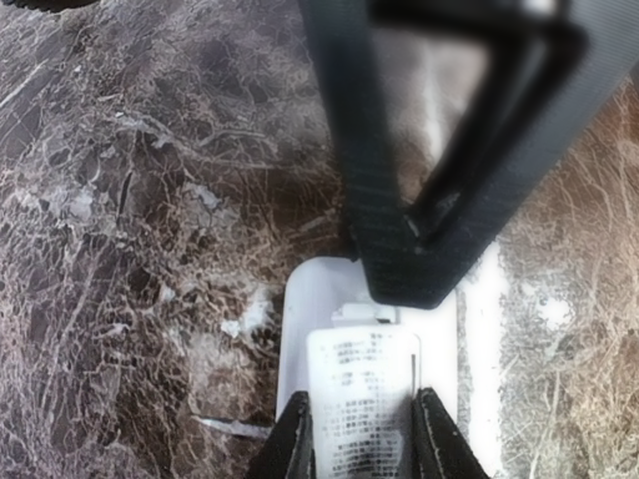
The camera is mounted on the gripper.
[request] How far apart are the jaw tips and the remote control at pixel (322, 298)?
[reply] 0.032 m
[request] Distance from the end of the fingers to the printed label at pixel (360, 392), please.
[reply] 0.008 m
